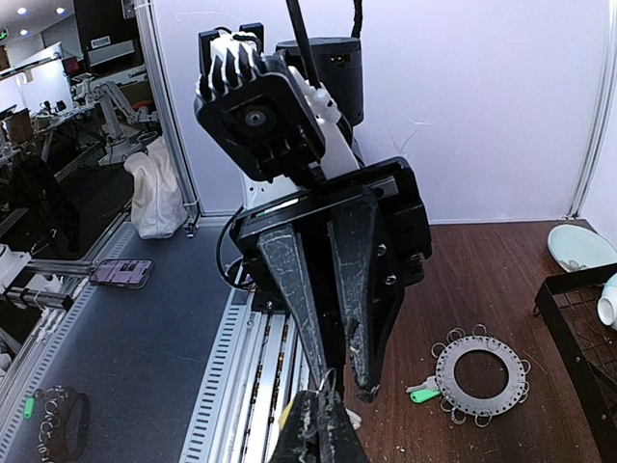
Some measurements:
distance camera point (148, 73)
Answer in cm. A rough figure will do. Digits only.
58
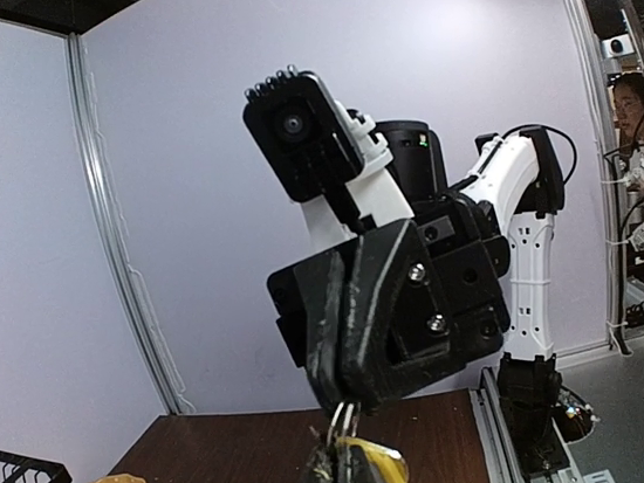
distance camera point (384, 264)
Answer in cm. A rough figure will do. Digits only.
13
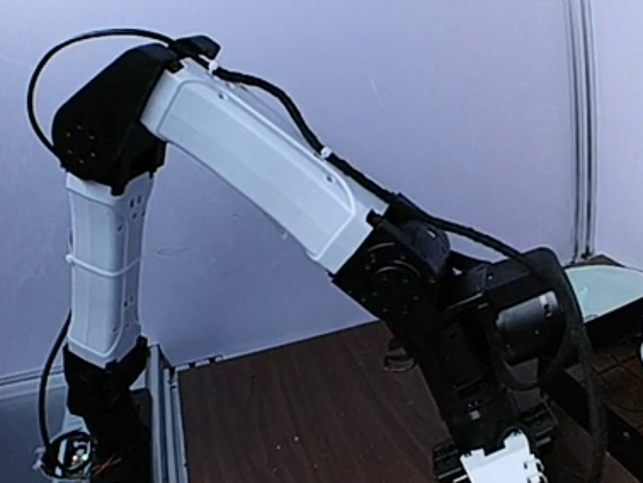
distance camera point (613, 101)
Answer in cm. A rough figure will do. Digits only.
81
